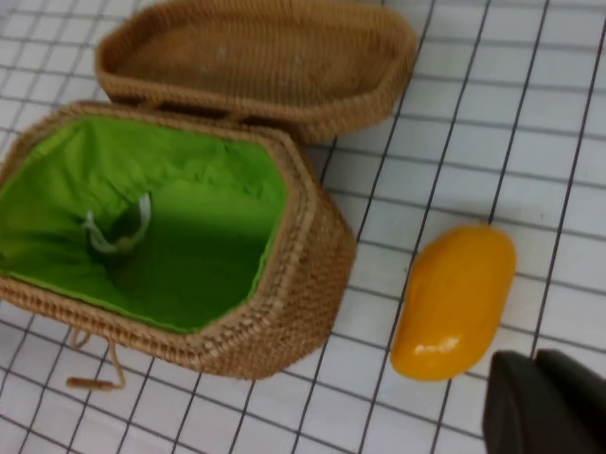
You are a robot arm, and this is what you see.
Input: How broad is the glossy fruit? Give it in centimetres.
Output: approx. 6.2 centimeters
Input: Looking at this picture, how long is the glossy fruit? Give it in centimetres.
Output: approx. 11.1 centimeters
